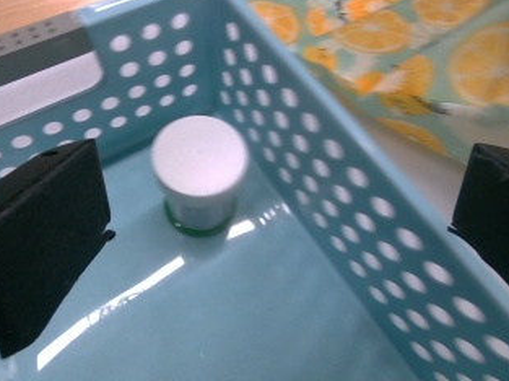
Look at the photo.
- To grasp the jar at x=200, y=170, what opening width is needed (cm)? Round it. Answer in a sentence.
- I'd put it at 4 cm.
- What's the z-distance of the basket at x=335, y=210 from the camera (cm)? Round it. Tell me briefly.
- 16 cm.
